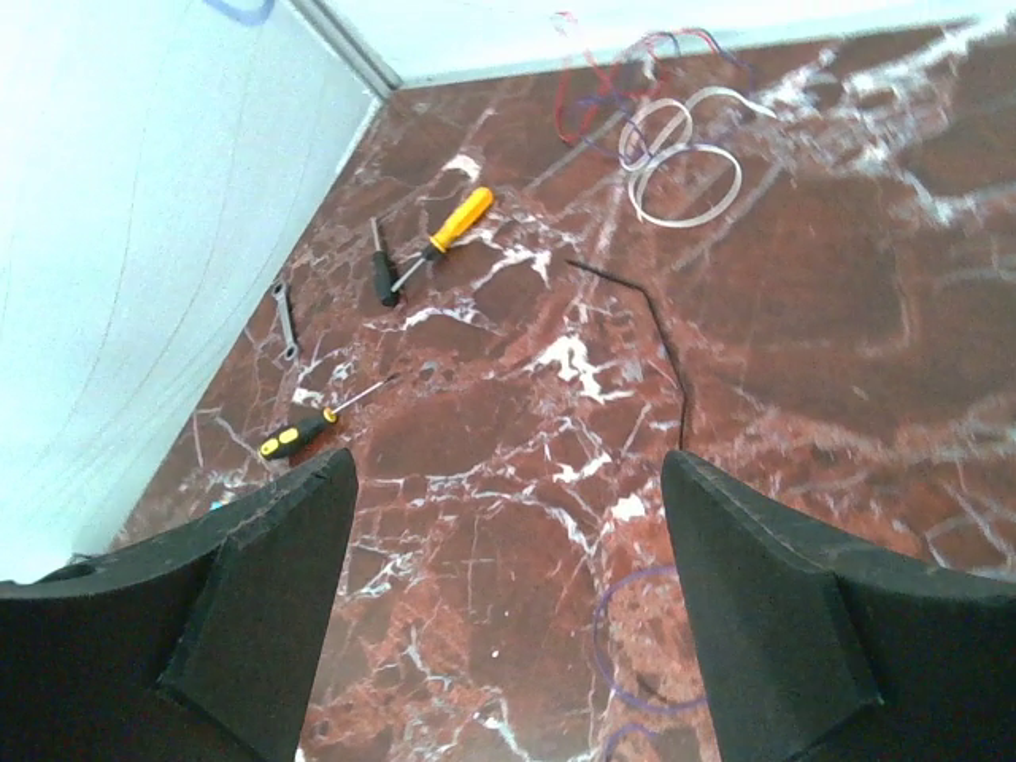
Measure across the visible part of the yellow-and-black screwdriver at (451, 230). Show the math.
Physical span: about 13.3 cm
Opposite edges: (395, 291), (489, 190)
Span in pixels = sqrt((489 - 395)^2 + (291 - 190)^2) = 138 px
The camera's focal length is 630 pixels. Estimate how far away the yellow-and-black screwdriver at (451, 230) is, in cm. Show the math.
Distance from the camera = focal length * physical span / span in pixels = 630 * 13.3 / 138 = 60.7 cm
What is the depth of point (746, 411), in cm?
36.4
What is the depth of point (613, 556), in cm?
37.1
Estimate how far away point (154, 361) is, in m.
0.751
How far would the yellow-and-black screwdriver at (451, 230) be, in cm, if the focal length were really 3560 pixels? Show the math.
Distance from the camera = focal length * physical span / span in pixels = 3560 * 13.3 / 138 = 343.1 cm
